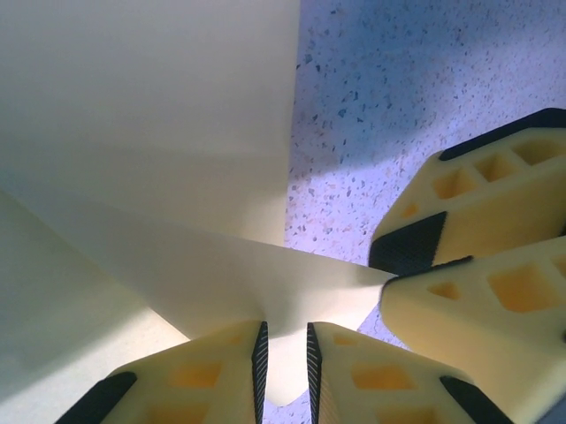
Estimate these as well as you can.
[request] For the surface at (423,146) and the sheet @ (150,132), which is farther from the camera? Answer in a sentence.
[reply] Of the surface at (423,146) and the sheet @ (150,132), the one with the larger depth is the surface at (423,146).
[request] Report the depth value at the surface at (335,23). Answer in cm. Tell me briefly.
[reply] The surface at (335,23) sits 11.8 cm from the camera.
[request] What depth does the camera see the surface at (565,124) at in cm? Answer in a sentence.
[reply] Judging by eye, the surface at (565,124) is 9.5 cm from the camera.
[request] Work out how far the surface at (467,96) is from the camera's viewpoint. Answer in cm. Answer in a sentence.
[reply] The range from the camera to the surface at (467,96) is 20.0 cm.
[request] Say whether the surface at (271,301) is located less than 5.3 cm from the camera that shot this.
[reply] no
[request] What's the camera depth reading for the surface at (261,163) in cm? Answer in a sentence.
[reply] Judging by eye, the surface at (261,163) is 11.3 cm from the camera.
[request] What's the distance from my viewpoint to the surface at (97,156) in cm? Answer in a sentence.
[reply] The surface at (97,156) lies at roughly 8.1 cm from the camera.
